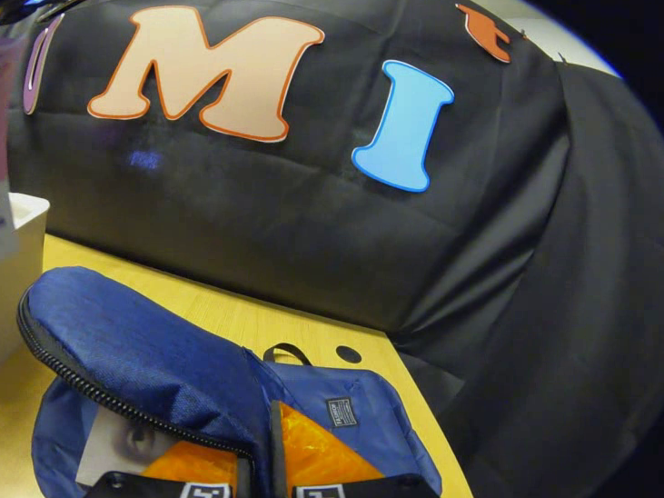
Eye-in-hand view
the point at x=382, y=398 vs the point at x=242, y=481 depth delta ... 25.6 cm.
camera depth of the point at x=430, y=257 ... 59.9 cm.
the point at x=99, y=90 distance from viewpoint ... 33.5 cm.
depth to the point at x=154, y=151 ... 42.6 cm.
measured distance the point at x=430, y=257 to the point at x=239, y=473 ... 58.9 cm.
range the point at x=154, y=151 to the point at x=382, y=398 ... 57.4 cm.
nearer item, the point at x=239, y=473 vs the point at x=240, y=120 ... The point at x=239, y=473.
